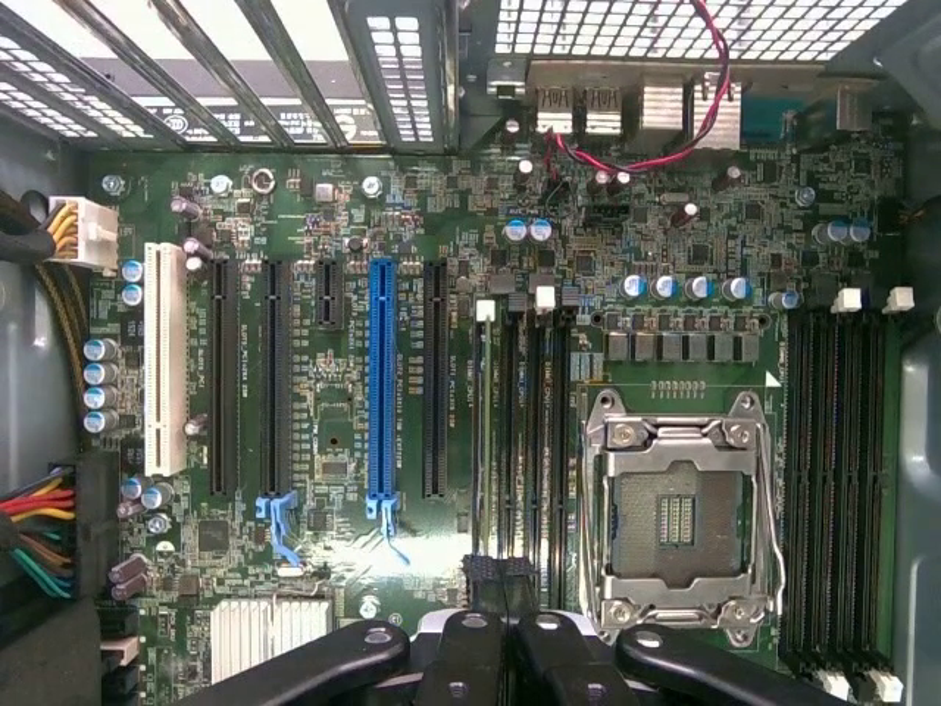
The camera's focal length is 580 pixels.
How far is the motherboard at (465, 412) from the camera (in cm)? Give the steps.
Real size ≈ 31.8 cm
Edge pixels: (103, 430), (897, 392)
Size in the image = sqrt((897 - 103)^2 + (430 - 392)^2) = 795 px
Distance = focal length * real size / size in the image = 580 * 31.8 / 795 = 23.2 cm
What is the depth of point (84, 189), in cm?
22.4
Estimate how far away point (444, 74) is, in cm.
16.1
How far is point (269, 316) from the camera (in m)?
0.220
